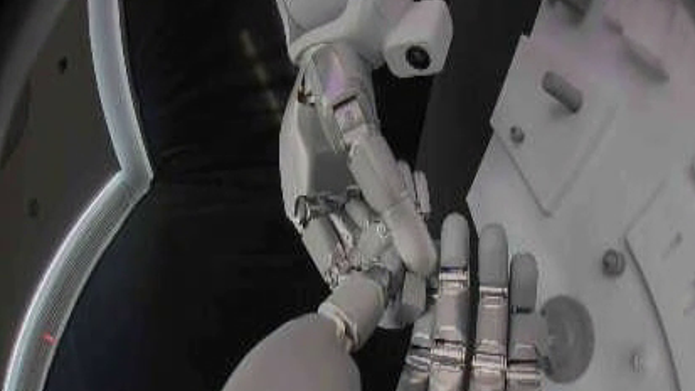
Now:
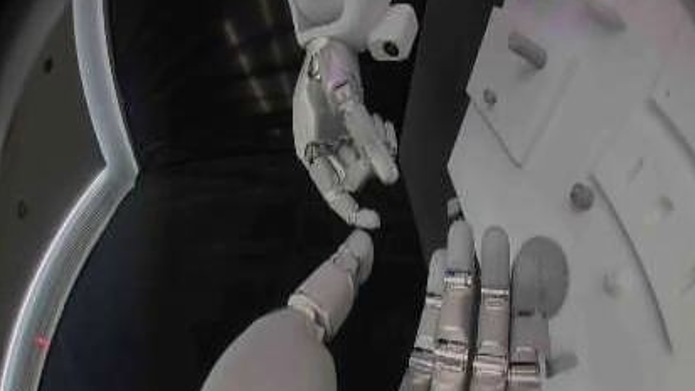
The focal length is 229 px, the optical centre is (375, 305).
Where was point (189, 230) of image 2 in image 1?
[201, 239]
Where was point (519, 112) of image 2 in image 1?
[549, 157]
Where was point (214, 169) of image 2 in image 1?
[228, 179]
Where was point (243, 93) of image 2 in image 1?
[259, 105]
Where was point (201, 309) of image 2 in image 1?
[210, 321]
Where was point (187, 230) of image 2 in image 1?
[200, 239]
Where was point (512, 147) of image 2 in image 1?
[540, 194]
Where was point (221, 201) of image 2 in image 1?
[234, 212]
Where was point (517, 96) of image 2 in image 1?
[548, 139]
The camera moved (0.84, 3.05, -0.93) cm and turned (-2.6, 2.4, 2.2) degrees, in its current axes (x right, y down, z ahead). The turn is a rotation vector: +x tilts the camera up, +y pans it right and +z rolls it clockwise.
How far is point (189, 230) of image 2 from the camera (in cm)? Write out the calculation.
Match in image 1: (201, 239)
Lens distortion: too large to triangulate
Depth by eye ≈ 93.2 cm
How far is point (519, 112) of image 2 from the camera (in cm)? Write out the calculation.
Match in image 1: (549, 157)
Lens distortion: too large to triangulate
Depth by eye ≈ 17.1 cm
